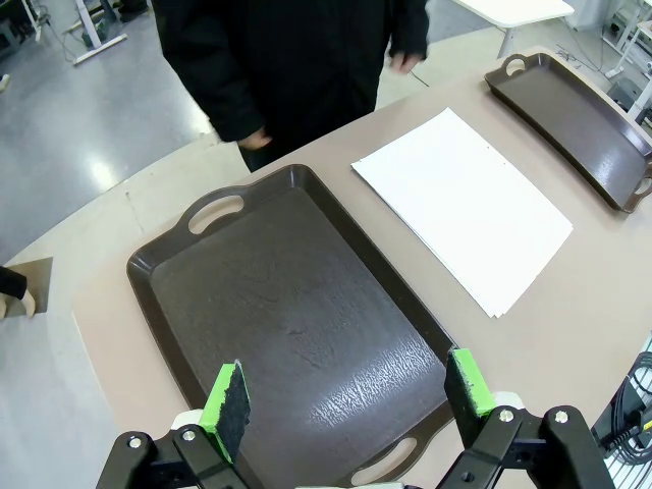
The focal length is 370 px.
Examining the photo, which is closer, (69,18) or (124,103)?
(124,103)

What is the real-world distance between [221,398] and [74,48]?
132.53 inches

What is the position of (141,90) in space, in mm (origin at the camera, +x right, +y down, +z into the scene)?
(-1107, -958, 1876)

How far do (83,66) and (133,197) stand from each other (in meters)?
1.510

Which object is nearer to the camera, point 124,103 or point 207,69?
point 207,69

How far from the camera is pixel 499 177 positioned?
1.779ft

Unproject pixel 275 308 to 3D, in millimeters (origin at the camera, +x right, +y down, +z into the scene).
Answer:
(-61, 71, 445)

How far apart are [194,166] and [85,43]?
77.77 inches

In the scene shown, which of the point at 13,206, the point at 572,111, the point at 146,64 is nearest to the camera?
the point at 572,111

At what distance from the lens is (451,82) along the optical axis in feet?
2.120

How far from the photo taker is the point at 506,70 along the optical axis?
0.668m

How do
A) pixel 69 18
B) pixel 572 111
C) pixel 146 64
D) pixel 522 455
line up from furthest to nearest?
pixel 69 18 > pixel 146 64 > pixel 572 111 > pixel 522 455

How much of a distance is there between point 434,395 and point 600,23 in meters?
3.666

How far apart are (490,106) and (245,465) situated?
2.312ft

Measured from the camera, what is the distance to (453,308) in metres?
0.450

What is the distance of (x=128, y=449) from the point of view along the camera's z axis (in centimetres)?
7.9

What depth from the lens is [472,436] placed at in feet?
0.331

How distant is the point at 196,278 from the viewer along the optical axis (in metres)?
0.460

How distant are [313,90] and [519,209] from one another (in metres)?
0.394

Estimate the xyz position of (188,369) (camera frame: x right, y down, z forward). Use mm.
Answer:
(-165, 144, 408)

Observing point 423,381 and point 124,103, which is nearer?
point 423,381

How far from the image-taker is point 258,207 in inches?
19.93

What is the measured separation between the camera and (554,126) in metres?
0.598
